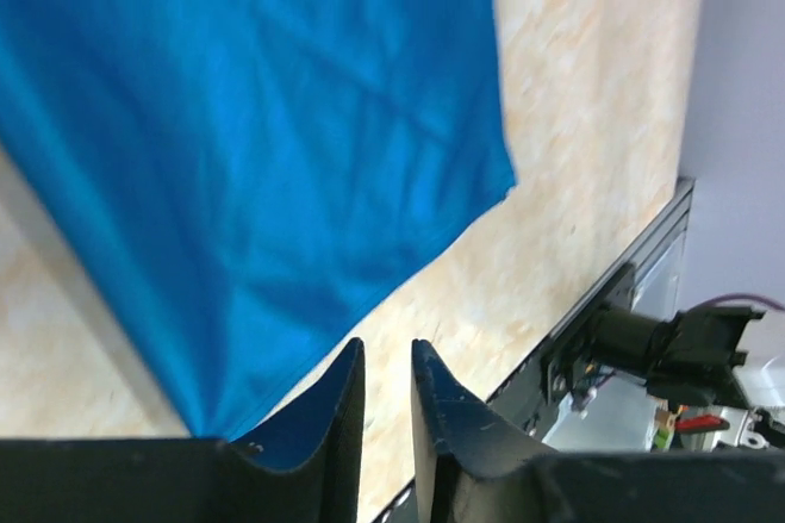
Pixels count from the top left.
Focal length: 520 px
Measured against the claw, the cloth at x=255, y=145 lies left.
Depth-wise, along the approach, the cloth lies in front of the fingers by 9.0 centimeters.
